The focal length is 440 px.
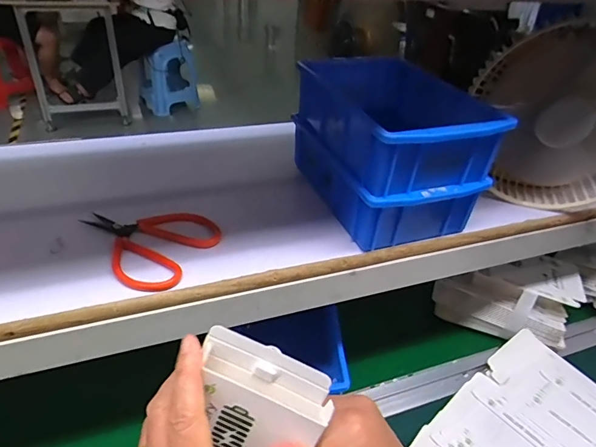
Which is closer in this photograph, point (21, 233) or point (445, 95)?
point (21, 233)

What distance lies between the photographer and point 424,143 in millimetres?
342

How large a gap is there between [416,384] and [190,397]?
41.3 centimetres

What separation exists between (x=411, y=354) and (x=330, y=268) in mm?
338

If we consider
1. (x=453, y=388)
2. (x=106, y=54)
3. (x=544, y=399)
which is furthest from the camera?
(x=106, y=54)

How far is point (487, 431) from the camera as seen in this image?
1.590 feet

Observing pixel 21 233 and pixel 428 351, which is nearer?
pixel 21 233

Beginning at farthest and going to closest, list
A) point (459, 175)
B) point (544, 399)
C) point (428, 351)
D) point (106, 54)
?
point (106, 54) > point (428, 351) > point (544, 399) > point (459, 175)

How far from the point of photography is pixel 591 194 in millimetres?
487

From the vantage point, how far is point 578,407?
501 mm

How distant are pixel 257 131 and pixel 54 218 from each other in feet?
0.832

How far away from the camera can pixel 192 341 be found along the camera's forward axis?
0.248 metres

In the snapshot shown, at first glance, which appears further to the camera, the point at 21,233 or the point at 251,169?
the point at 251,169

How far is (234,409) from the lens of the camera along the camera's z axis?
0.820ft

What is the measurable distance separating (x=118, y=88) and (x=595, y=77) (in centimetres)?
257.2

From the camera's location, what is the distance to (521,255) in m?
0.516

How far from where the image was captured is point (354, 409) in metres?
0.263

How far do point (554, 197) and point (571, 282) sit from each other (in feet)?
0.588

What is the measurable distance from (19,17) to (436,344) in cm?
260.7

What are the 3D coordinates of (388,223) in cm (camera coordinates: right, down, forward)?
(8.2, 0.0, 39.6)

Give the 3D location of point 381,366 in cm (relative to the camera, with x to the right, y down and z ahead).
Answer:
(12.8, 21.8, 67.0)

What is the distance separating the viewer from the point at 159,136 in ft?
1.865

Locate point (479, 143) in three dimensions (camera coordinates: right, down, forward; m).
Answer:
(0.152, -0.067, 0.366)
